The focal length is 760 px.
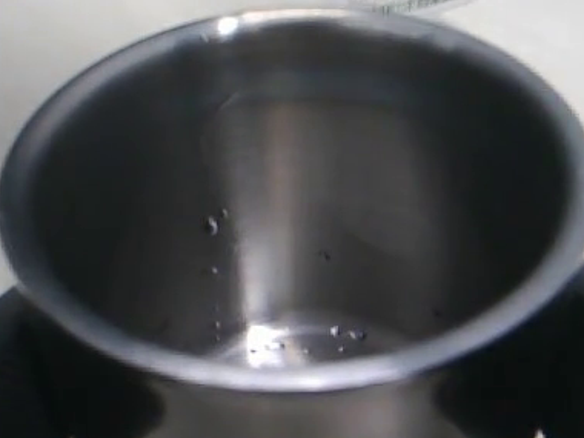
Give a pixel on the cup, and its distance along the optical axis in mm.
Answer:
[295, 260], 153 mm

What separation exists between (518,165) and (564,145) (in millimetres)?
12

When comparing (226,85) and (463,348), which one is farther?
(226,85)

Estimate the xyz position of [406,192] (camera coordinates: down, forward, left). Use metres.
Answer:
(-0.005, 0.134, -0.020)

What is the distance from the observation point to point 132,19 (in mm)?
290

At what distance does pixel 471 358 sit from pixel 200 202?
0.240 feet

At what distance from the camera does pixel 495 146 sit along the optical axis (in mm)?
114

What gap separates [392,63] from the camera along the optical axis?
0.120 metres

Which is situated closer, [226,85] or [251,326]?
[226,85]

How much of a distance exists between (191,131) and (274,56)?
19 mm

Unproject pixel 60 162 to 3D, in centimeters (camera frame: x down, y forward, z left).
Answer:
(-0.8, 10.9, 3.3)

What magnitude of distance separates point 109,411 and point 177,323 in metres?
0.063

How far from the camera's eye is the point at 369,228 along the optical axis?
0.144m

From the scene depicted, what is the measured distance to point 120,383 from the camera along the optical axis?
0.079 meters

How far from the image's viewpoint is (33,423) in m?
0.100

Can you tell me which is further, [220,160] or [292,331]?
[292,331]

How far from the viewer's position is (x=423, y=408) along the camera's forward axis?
77 mm

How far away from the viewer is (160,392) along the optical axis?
75 millimetres
